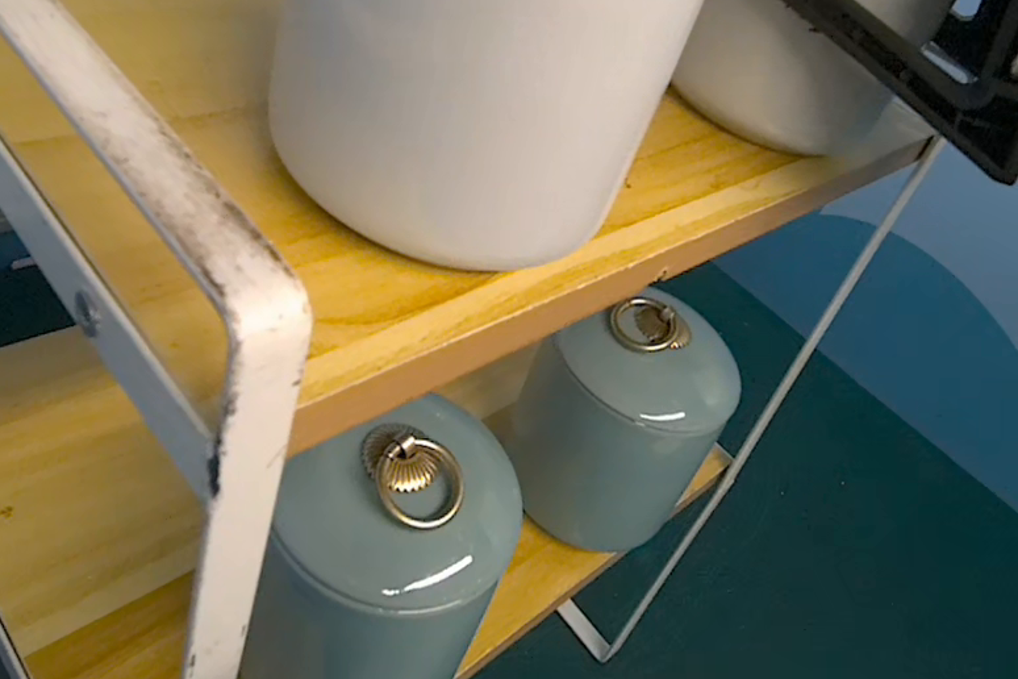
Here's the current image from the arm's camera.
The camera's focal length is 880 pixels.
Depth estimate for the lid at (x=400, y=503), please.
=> 22.9cm.
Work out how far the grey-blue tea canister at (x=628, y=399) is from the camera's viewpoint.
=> 29.9cm.
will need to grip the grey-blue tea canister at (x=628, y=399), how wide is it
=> 6.8cm.
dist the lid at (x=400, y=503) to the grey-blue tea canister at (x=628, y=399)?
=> 10.0cm.
